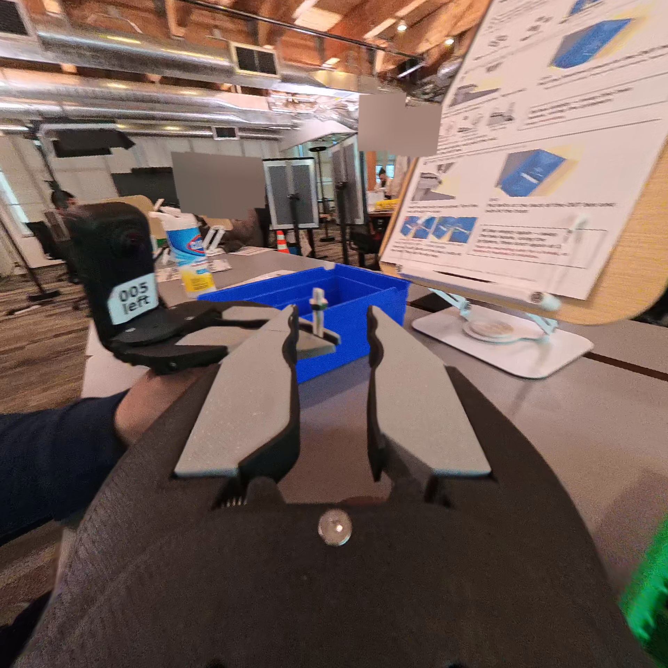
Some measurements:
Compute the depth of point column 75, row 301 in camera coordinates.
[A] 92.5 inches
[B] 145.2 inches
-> B
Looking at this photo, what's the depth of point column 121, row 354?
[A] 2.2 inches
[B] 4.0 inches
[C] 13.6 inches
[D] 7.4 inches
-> D
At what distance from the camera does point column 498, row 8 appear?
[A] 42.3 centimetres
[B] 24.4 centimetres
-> A
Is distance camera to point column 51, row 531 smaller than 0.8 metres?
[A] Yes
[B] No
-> B
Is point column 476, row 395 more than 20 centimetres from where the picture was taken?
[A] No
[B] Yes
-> A
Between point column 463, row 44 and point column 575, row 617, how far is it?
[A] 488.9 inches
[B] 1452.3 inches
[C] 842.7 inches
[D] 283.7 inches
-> D
